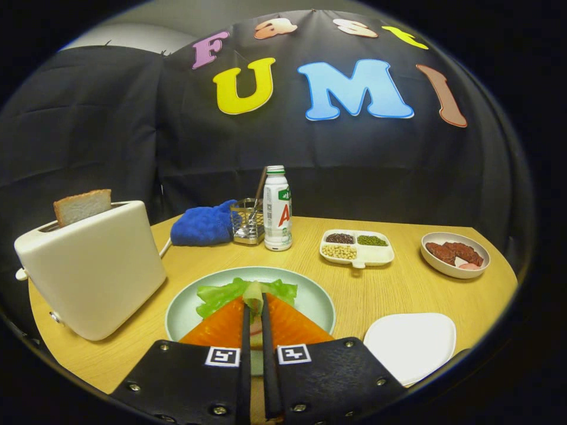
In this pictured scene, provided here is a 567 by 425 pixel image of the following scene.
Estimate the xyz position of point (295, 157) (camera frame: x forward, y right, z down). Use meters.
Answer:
(0.628, 0.043, -0.210)

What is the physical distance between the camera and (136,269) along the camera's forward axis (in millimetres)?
204

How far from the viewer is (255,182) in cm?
71.2

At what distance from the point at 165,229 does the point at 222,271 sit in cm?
40.7

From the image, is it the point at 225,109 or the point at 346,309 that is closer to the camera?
the point at 346,309

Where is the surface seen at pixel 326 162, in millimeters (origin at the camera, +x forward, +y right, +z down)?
(592, 142, -184)

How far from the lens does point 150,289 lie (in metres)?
0.23

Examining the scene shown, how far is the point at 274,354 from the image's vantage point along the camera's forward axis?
0.209 ft

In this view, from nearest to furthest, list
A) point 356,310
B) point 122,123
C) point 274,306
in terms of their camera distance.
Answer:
point 274,306 → point 356,310 → point 122,123

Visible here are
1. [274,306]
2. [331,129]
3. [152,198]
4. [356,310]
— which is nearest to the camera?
[274,306]

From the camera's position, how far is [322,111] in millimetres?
544

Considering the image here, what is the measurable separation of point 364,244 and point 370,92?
53.3 cm

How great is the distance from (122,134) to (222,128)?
566 millimetres

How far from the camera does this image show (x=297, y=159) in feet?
2.06

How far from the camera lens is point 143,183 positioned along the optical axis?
84.0 centimetres

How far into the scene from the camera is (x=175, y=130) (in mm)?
794

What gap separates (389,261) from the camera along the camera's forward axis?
0.33m

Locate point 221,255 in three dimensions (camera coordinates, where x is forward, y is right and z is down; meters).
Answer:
(0.406, -0.137, 0.110)

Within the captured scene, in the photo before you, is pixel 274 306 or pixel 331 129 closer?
pixel 274 306

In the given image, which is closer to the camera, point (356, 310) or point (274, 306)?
point (274, 306)

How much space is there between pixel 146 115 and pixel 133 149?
0.844 feet

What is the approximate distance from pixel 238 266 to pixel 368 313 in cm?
26.0

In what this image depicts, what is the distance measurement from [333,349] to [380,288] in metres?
0.26
